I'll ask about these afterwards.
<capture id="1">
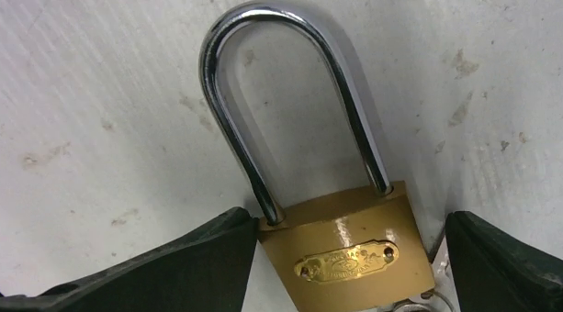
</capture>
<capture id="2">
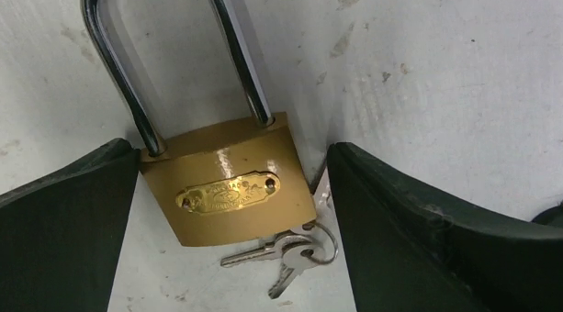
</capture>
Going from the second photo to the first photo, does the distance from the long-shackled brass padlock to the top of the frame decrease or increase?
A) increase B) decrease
A

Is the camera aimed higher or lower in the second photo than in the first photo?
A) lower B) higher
A

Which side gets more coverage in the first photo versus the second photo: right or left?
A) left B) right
A

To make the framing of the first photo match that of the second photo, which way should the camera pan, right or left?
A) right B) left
A

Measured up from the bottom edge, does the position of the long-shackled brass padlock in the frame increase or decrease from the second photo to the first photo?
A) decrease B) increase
A

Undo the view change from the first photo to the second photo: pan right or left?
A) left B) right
A

